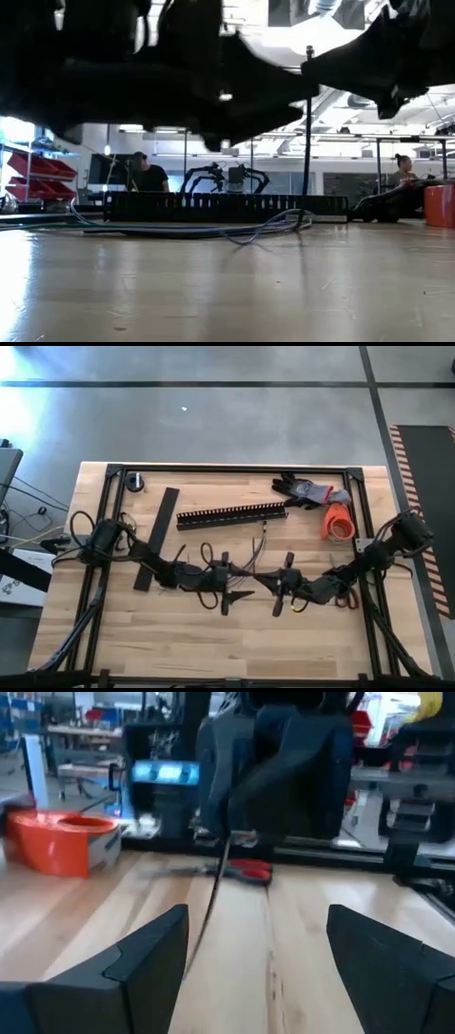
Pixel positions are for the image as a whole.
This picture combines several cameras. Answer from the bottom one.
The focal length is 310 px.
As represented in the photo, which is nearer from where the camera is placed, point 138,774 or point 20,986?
point 20,986

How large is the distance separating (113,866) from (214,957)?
23.0 cm

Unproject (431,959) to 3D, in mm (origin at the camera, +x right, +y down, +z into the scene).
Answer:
(44, 21, 65)

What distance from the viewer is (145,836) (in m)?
0.485

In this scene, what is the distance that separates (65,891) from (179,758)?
246mm

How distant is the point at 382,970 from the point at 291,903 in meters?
0.298

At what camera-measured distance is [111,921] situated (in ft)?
0.999

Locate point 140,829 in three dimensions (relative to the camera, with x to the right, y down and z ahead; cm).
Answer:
(-14.1, -5.5, 50.5)

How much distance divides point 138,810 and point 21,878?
0.268 meters

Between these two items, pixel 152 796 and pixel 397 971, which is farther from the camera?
pixel 152 796

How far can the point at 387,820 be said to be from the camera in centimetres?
15.6

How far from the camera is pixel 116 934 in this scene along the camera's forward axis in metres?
0.285

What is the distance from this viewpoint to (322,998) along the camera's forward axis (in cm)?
23.1

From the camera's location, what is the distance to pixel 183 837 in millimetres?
490

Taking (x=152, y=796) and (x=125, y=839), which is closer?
(x=152, y=796)

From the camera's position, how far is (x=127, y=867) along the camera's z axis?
426 mm

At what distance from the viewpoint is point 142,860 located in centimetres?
45.2
